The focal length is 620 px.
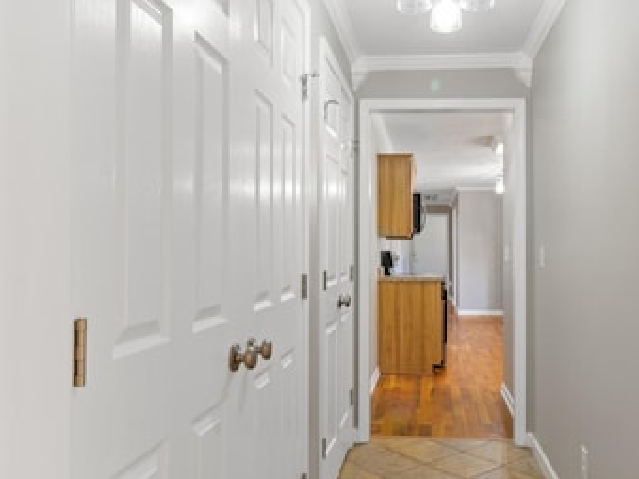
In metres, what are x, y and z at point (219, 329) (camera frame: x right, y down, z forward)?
(-0.21, 0.20, 1.45)

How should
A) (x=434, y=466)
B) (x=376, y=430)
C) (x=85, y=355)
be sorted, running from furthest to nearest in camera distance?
1. (x=376, y=430)
2. (x=434, y=466)
3. (x=85, y=355)

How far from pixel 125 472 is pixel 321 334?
1639mm

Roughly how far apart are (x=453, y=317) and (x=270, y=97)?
354 inches

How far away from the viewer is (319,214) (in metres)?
2.62

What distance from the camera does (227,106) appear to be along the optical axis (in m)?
1.48

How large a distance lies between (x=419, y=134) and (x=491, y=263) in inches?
229

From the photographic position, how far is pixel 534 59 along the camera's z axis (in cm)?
342

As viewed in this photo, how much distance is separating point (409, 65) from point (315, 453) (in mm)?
2295

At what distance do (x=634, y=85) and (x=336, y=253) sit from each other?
67.6 inches

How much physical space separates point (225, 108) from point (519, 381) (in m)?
2.76

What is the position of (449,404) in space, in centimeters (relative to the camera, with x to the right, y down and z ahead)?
(97, 122, 455)

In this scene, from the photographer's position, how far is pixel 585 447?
2.32 m

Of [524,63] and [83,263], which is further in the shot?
[524,63]

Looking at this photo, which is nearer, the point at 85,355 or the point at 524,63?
the point at 85,355

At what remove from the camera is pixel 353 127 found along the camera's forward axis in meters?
3.70

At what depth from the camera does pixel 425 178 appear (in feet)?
32.2

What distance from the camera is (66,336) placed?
0.86 meters

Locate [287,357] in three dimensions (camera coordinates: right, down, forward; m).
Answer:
(-0.09, 0.38, 2.07)

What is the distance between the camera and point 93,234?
3.05 feet

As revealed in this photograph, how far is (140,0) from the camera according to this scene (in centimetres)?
107

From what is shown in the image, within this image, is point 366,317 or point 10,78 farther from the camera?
point 366,317

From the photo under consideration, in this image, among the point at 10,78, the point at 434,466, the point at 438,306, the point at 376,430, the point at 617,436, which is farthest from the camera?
the point at 438,306
